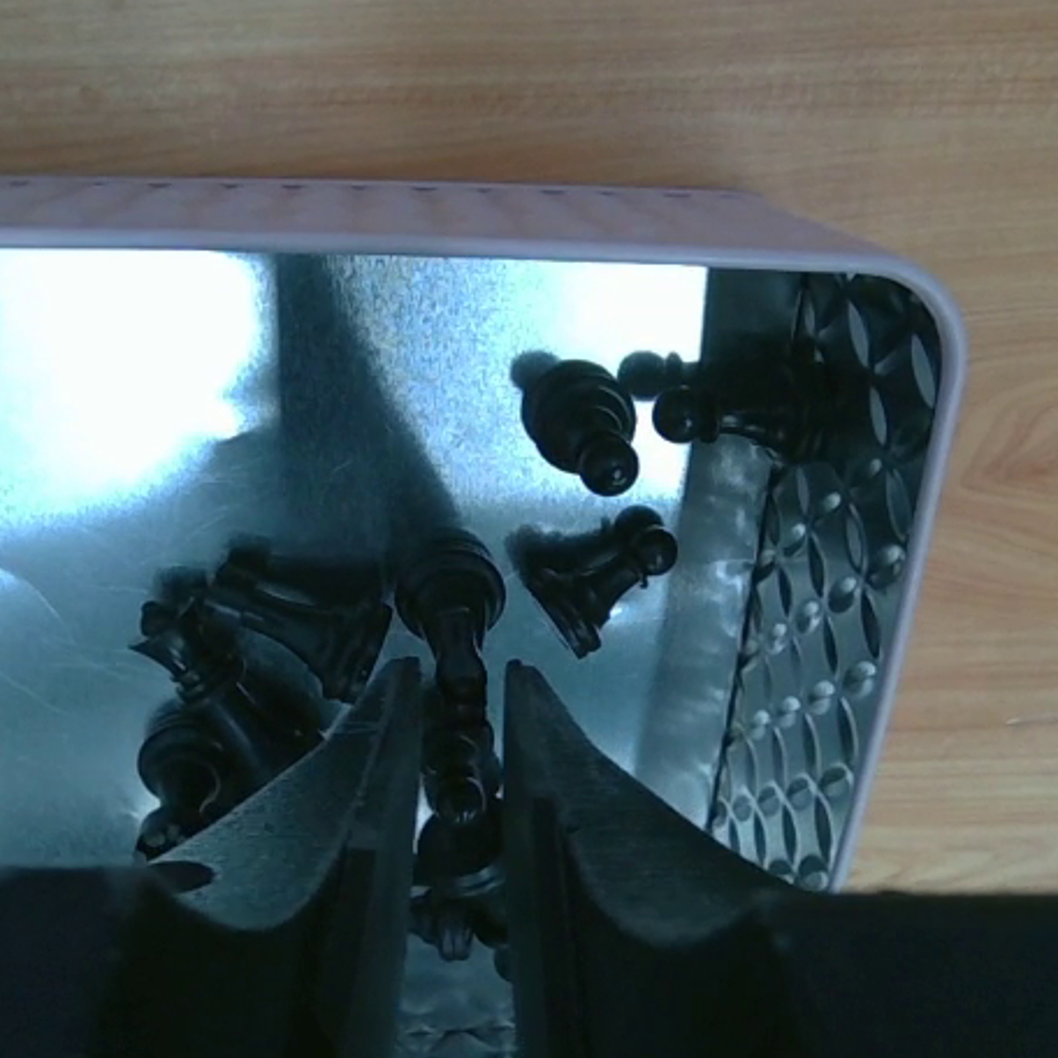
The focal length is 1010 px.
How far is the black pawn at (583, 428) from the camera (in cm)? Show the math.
Actual size ~ 1.7 cm
Edge pixels: (525, 428), (634, 428)
Size in the image = 634 - 525 = 109 px
Depth = focal length * actual size / size in the image = 1010 * 1.7 / 109 = 15.8 cm
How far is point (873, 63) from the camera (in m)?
0.141
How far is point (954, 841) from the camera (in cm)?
21.1
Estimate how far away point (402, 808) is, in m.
0.097
